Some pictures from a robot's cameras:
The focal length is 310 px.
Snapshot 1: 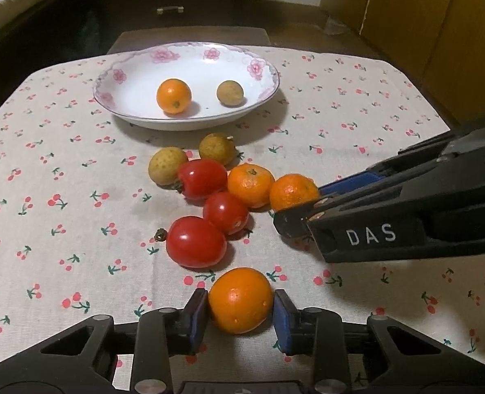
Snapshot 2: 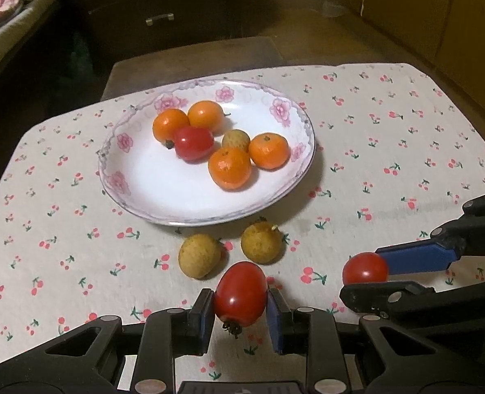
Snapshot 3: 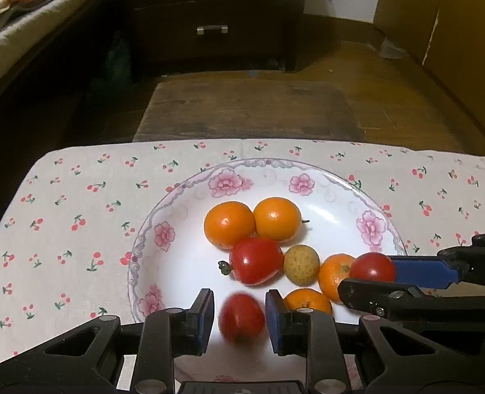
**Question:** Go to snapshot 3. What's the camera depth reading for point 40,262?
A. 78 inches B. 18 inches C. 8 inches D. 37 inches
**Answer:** C

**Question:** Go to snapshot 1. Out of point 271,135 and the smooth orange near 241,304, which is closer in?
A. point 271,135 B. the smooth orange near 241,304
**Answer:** B

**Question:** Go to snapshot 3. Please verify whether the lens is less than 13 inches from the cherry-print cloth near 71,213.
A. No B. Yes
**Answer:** B

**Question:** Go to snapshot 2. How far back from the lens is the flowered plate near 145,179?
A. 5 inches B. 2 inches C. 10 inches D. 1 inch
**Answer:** C

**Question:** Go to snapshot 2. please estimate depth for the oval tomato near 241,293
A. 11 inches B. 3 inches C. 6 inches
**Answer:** C

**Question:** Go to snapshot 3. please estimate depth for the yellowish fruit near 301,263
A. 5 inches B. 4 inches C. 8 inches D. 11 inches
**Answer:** C

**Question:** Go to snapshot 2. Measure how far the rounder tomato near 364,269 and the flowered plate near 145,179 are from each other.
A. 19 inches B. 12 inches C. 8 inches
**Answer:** C

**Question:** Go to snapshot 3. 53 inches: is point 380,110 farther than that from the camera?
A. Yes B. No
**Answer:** B

